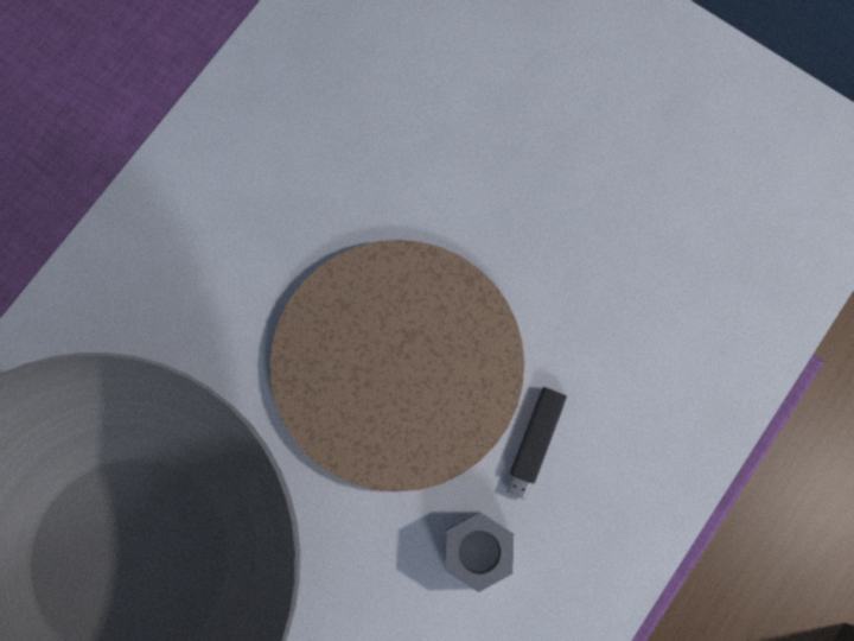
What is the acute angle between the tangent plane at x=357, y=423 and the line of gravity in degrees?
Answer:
Approx. 90 degrees
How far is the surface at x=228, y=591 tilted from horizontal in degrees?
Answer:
Approx. 34 degrees
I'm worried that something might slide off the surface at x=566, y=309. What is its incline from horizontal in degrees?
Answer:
Approx. 0 degrees
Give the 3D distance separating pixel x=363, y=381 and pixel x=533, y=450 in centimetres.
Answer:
Approx. 7.3 centimetres
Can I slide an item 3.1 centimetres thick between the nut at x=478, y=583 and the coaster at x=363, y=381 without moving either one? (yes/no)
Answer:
No
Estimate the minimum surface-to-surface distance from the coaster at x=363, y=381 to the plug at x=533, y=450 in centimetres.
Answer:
Approx. 0.7 centimetres
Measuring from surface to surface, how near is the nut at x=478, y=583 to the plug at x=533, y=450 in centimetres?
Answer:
Approx. 1.2 centimetres
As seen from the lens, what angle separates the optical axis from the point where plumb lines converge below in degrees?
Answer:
Approx. 11 degrees
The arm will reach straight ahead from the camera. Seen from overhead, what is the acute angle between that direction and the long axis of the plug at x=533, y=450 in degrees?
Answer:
Approx. 21 degrees
